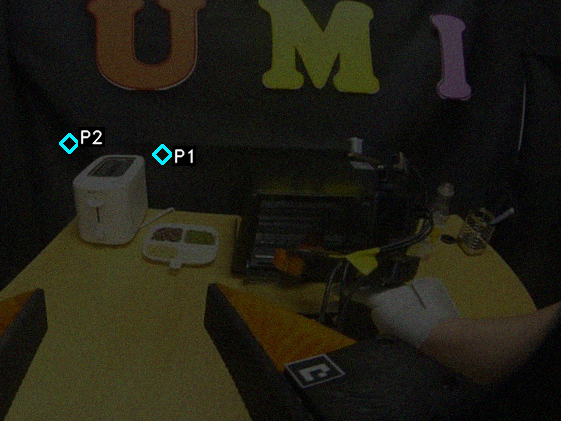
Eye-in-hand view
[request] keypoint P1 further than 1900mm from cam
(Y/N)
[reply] N
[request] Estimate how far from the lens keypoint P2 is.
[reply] approx. 757mm
